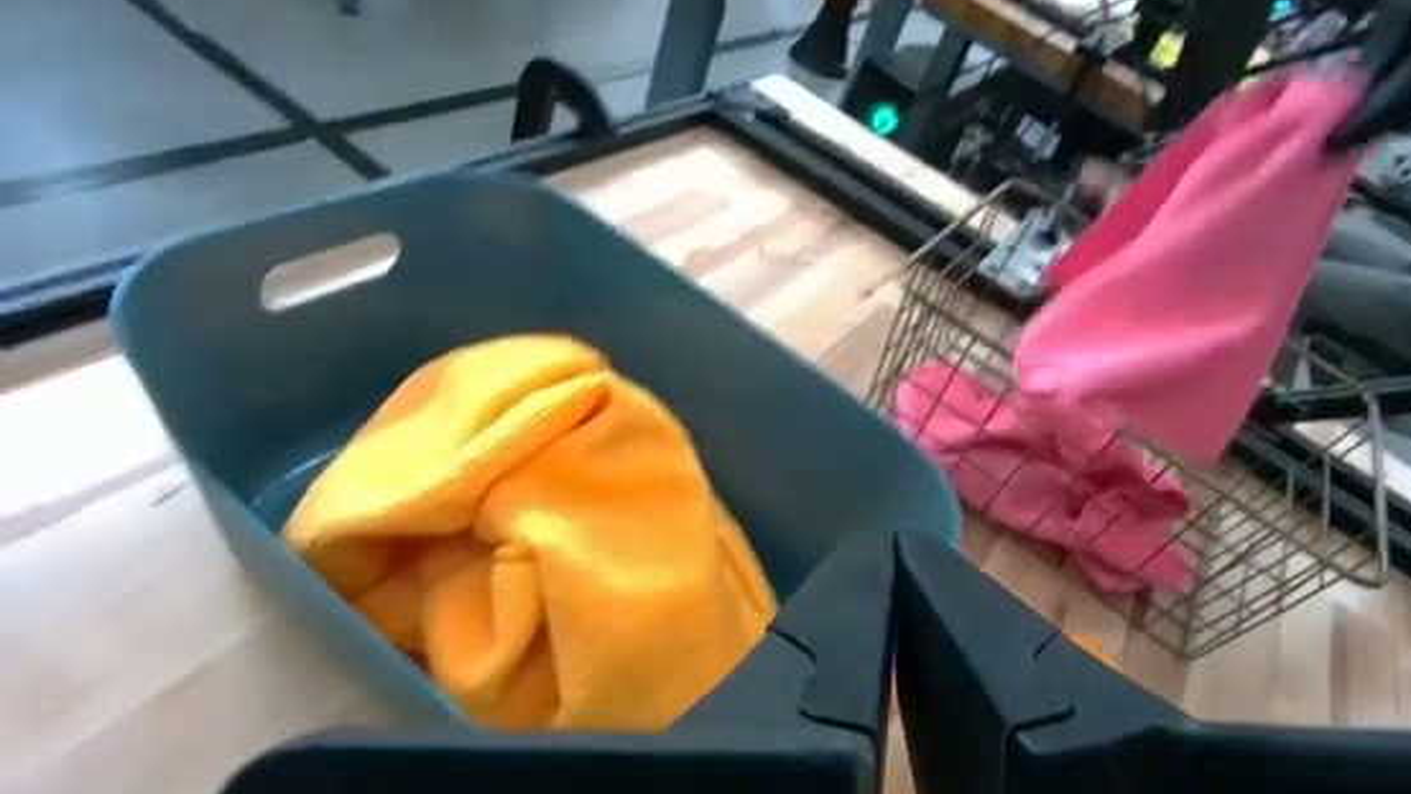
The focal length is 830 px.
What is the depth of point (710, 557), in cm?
30.4
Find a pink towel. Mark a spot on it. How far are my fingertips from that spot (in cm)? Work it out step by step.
Where the fingertips would meet: pixel (898, 570), depth ≈ 11.0 cm
Pink towel: pixel (1062, 481), depth ≈ 49.4 cm
Forward = object depth - fingertip depth = 49.4 - 11.0 = 38.4 cm
Right of the fingertips ≈ 13.4 cm
Down from the fingertips ≈ 1.4 cm
Distance = √(forward² + right² + down²) = √(38.4² + 13.4² + 1.4²) = 40.7 cm
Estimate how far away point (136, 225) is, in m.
1.64
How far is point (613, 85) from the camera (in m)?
2.83
